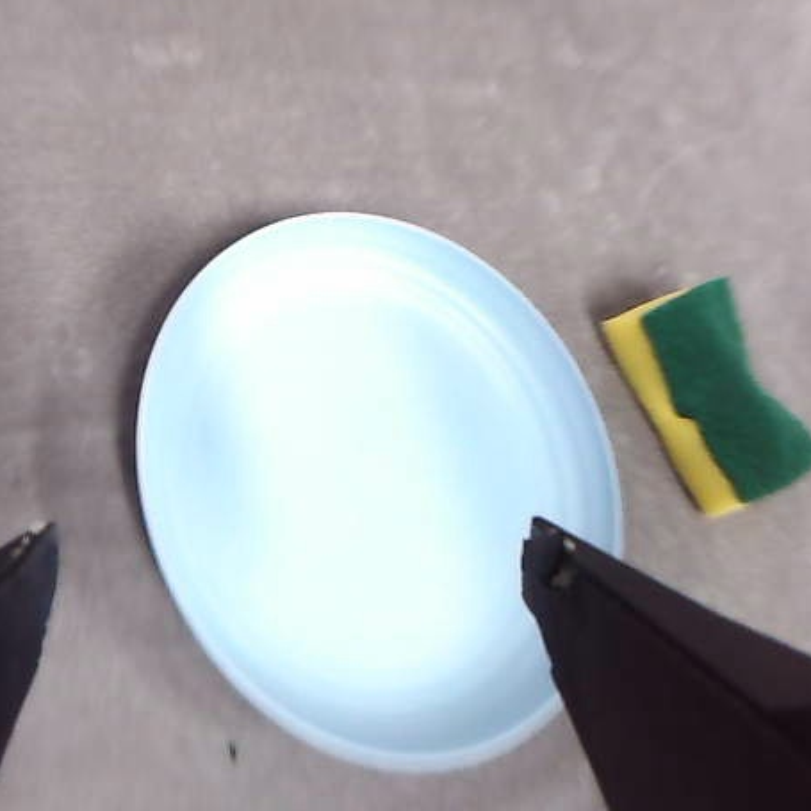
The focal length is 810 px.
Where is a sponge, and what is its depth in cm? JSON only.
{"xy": [735, 444], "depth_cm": 37.4}
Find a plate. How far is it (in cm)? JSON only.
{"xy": [362, 410], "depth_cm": 32.0}
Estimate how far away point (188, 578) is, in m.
0.27
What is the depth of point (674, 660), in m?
0.09
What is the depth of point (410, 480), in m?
0.32
